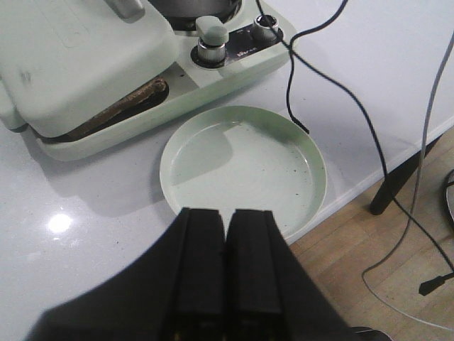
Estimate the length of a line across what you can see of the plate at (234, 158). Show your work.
Real size ≈ 18.4 cm
Edges: (164, 151), (326, 184)
Size in the image = sqrt((326 - 164)^2 + (184 - 151)^2) = 165 px
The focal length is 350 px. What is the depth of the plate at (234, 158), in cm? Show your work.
Depth = focal length * real size / size in the image = 350 * 18.4 / 165 = 39.0 cm
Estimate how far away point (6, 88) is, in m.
0.336
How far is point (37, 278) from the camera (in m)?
0.327
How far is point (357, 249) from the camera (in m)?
1.188
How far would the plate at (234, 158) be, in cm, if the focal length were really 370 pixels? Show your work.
Depth = focal length * real size / size in the image = 370 * 18.4 / 165 = 41.3 cm
